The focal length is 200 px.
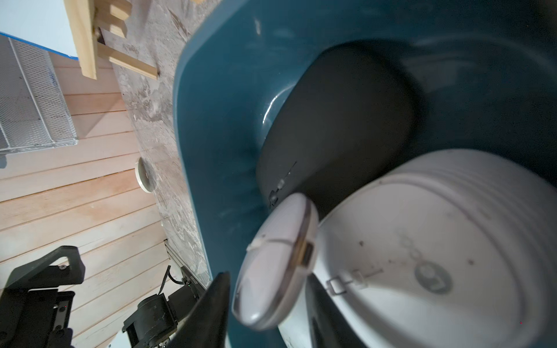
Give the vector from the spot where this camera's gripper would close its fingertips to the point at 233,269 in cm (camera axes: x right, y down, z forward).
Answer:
(-2.8, 2.4, 6.4)

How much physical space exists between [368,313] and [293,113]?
3.55 inches

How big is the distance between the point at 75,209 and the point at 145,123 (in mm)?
386

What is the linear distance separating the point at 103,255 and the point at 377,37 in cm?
86.4

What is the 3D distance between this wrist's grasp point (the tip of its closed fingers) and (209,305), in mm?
33

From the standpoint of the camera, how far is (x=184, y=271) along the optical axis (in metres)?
0.555

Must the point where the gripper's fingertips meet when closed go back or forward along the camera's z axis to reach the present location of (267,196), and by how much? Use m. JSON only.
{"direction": "forward", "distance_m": 0.045}

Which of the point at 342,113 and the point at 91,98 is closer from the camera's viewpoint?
the point at 342,113

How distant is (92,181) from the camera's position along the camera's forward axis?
60.9 centimetres

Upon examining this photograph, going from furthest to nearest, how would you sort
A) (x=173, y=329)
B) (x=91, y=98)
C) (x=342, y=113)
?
(x=91, y=98) → (x=173, y=329) → (x=342, y=113)

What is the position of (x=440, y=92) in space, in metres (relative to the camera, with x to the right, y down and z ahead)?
(0.067, -0.028, 0.075)

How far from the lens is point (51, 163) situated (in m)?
0.549

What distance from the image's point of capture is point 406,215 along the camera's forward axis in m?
0.066

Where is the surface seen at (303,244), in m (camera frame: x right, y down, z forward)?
(0.016, 0.029, 0.084)

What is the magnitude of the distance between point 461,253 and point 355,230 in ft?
0.101

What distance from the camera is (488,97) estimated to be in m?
0.067

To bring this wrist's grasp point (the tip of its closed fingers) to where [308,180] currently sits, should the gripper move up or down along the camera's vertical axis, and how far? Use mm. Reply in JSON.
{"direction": "up", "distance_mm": 46}

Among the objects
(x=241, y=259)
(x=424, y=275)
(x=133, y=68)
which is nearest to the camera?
(x=424, y=275)

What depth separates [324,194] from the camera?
10.4cm

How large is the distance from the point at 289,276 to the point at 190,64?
0.097m

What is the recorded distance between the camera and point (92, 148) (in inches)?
23.78

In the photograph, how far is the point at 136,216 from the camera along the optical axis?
0.690 m

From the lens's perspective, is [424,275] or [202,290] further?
[202,290]

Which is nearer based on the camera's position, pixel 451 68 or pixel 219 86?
pixel 451 68

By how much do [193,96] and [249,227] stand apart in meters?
0.102

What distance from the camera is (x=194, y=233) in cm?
40.6

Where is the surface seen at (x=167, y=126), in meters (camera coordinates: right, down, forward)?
(-0.176, -0.074, 0.344)
